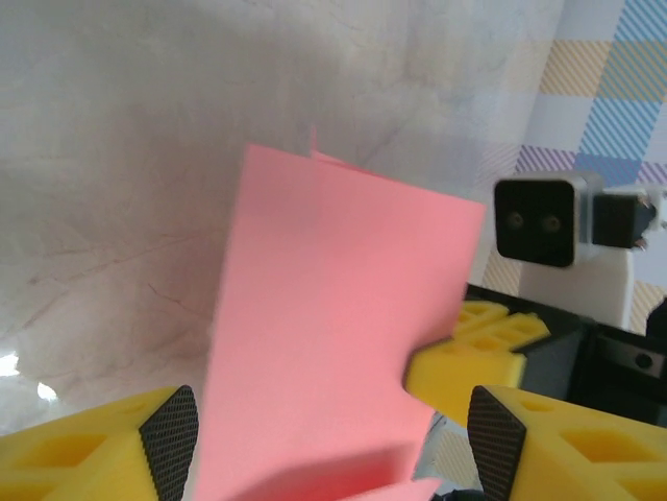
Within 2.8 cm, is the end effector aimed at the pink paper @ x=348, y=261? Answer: Yes.
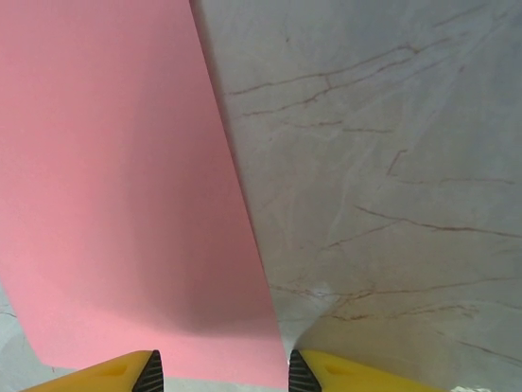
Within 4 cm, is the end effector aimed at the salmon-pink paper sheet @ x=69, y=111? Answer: No.
